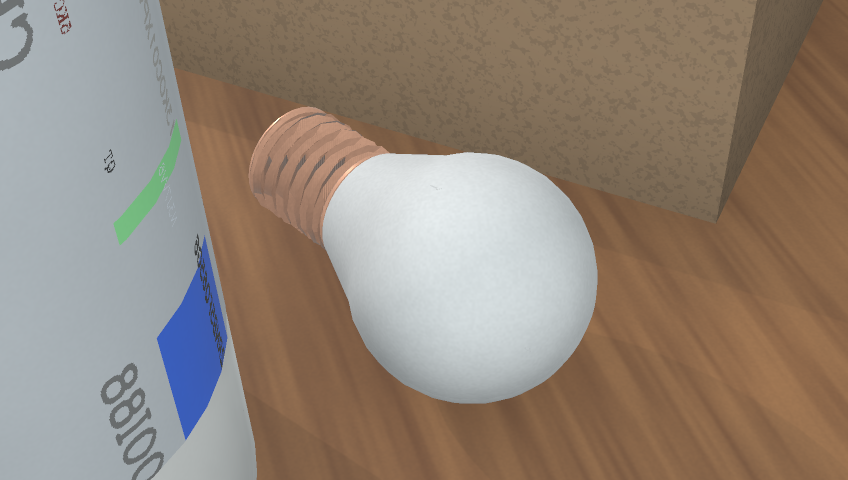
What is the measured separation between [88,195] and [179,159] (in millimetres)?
25

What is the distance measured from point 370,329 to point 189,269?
0.171 feet

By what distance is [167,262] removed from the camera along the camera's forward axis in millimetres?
170

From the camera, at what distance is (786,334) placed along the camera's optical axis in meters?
0.254

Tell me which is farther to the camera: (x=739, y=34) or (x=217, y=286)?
(x=739, y=34)

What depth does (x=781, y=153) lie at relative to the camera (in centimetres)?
29.9

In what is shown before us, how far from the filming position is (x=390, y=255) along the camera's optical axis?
0.707ft

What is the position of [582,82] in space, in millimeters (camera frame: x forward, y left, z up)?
(272, -37, 37)

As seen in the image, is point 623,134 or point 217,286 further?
point 623,134

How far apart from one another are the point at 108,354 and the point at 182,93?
17.5 centimetres

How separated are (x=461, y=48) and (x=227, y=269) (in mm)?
77

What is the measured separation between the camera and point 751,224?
0.280 meters

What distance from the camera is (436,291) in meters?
0.211

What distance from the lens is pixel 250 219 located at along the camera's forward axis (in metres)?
0.287

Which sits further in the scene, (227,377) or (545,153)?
(545,153)

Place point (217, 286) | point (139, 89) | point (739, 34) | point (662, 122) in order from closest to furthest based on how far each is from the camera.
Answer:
point (139, 89), point (217, 286), point (739, 34), point (662, 122)

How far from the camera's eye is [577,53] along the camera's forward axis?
0.877ft

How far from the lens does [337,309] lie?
264 mm

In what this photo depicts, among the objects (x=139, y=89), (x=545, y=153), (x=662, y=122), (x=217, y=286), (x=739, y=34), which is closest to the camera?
(x=139, y=89)

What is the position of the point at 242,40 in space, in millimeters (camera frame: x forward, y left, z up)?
(316, 49, 54)

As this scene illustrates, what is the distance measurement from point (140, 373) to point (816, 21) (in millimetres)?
246

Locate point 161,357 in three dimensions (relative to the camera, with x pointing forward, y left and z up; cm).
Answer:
(17.4, 3.9, -1.7)

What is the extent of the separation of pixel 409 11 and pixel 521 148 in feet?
0.145
